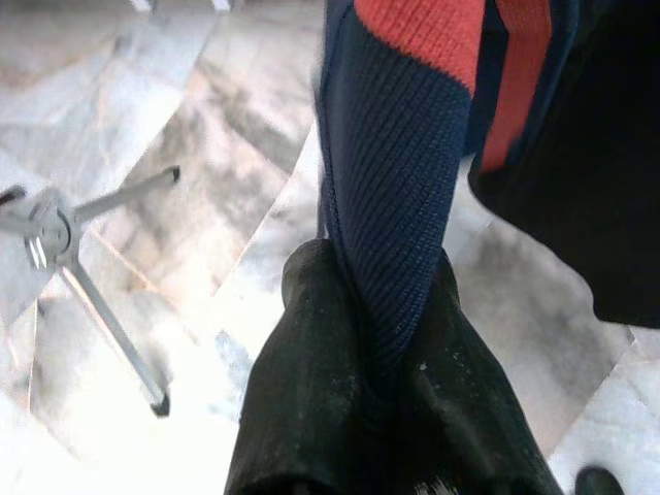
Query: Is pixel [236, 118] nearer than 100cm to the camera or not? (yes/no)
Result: yes
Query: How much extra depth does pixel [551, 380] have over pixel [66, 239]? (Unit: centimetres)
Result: Close to 16.6cm.
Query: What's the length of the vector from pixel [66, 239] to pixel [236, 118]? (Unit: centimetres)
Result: Around 45.1cm.
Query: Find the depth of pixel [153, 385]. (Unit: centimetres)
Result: Roughly 70.6cm.
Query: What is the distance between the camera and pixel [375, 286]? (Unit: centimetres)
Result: Close to 6.3cm.
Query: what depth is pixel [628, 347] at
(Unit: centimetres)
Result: 69.7cm.
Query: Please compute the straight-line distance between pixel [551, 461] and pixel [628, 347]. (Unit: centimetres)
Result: I get 23.6cm.
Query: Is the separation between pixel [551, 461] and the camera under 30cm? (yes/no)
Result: no
